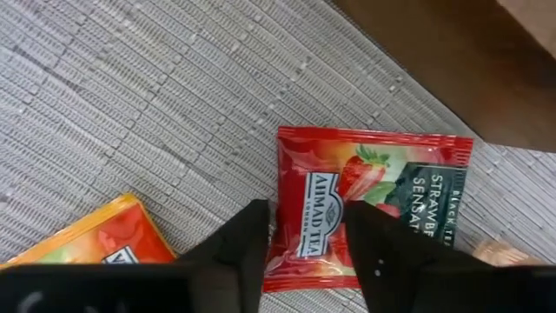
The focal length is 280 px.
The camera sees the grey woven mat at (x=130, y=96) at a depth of 9.6cm.
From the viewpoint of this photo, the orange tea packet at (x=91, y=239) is 10.0cm away.
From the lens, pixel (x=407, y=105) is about 10.8cm away.
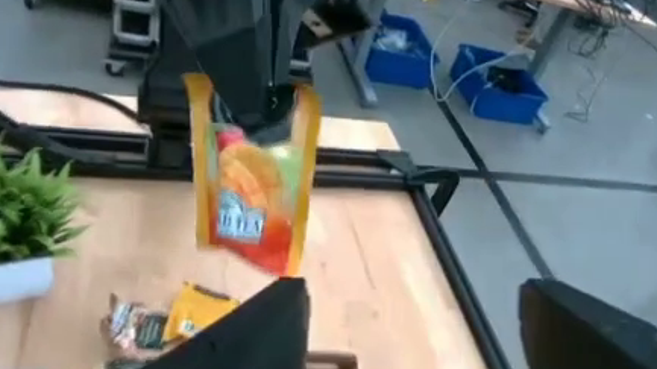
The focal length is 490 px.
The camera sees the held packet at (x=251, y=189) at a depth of 20.1cm.
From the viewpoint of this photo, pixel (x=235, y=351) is 6.8cm away.
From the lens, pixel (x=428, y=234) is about 73.5cm away.
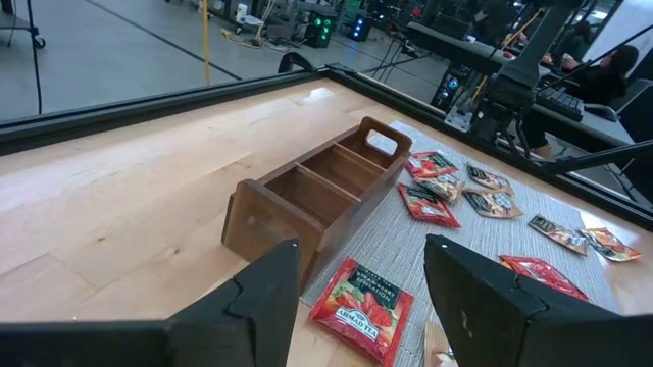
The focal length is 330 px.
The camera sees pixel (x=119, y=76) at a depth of 221.5cm.
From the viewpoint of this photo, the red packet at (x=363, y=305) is 25.0cm away.
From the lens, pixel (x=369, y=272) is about 28.3cm away.
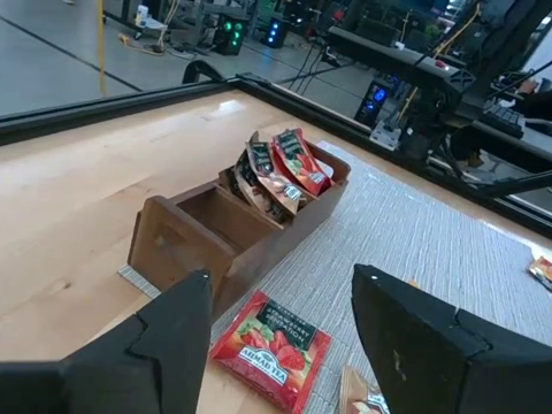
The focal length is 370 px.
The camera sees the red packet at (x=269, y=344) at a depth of 25.1cm.
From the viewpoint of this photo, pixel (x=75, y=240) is 26.8cm away.
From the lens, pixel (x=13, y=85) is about 220.6cm away.
